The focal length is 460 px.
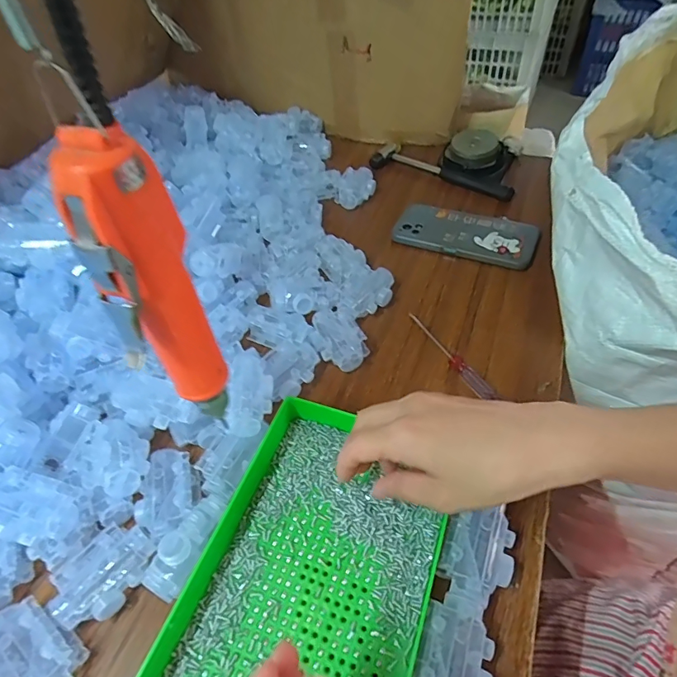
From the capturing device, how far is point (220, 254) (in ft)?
1.55

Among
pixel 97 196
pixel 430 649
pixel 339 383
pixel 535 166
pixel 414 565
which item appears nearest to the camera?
pixel 97 196

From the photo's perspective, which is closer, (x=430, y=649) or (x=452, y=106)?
(x=430, y=649)

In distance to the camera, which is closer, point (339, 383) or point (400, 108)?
point (339, 383)

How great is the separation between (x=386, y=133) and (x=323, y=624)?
66.0 centimetres

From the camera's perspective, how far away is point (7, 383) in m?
0.36

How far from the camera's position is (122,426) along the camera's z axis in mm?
380

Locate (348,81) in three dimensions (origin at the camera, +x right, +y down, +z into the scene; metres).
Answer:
(0.015, -0.375, 0.674)

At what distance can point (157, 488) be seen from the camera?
356 mm

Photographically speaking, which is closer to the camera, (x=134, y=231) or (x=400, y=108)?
(x=134, y=231)

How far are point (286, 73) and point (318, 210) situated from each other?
0.28 meters

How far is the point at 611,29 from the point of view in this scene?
5.990 feet

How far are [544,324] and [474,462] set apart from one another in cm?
25.6

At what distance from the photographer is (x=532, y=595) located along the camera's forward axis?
0.31m

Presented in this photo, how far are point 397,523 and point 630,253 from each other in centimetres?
27.1

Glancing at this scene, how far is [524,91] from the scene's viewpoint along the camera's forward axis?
0.75m

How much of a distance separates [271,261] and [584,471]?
0.39 m

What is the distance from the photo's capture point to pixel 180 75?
2.500 feet

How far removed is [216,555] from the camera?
12.89 inches

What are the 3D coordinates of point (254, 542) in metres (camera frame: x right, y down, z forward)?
(-0.061, 0.147, 0.334)

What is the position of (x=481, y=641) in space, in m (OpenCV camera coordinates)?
(0.087, 0.185, 0.282)

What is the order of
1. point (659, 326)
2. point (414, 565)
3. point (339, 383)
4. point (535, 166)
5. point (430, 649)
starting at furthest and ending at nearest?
point (535, 166), point (339, 383), point (659, 326), point (414, 565), point (430, 649)

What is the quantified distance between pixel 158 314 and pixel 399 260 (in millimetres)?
368
